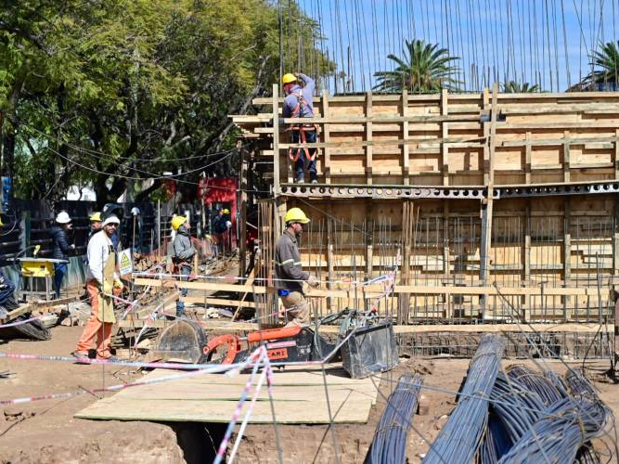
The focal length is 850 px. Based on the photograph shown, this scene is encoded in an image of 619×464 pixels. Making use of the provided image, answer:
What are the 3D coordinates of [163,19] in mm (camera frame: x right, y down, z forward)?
(-4969, -7263, 28992)

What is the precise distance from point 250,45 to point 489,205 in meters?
22.2

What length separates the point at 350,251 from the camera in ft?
47.3

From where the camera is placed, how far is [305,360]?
10219 mm

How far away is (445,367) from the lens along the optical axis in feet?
36.2

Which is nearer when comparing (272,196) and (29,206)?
(272,196)

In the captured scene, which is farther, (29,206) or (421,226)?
(29,206)

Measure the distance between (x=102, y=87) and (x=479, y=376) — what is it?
1664cm

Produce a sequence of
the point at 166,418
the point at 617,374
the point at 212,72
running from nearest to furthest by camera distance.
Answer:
the point at 166,418 → the point at 617,374 → the point at 212,72

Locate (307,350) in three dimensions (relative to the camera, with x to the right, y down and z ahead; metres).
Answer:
(-0.02, 1.43, 10.27)

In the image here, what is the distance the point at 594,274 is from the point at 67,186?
19.8 metres

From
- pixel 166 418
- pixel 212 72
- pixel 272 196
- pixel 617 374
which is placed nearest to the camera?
pixel 166 418

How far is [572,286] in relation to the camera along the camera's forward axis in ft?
46.6

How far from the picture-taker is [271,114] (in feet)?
47.7

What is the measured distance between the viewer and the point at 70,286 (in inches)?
869

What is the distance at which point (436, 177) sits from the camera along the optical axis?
46.7ft

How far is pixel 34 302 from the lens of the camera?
13.7 metres

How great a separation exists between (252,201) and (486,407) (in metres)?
12.2

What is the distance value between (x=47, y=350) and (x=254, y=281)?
396 centimetres

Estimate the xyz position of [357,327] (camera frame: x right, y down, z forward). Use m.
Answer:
(0.56, 1.11, 9.99)

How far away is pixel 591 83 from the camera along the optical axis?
17.0m

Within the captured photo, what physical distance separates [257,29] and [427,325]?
25.0 meters

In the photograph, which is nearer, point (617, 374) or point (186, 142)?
point (617, 374)
